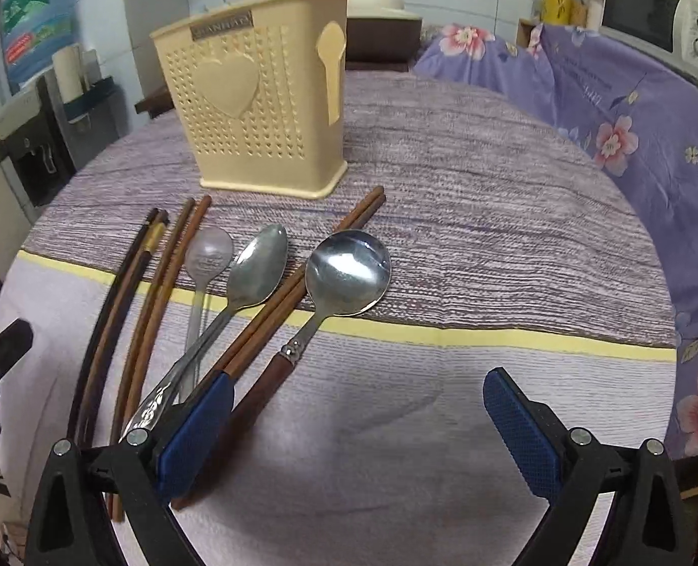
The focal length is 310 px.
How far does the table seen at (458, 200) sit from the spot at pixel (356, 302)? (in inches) 5.1in.
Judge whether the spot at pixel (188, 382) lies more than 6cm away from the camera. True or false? True.
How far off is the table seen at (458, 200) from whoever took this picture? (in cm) 22.8cm.
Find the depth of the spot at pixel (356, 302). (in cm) 16.2cm.
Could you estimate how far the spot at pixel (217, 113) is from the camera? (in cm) 19.4cm.
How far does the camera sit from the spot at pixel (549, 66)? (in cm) 62.0cm.
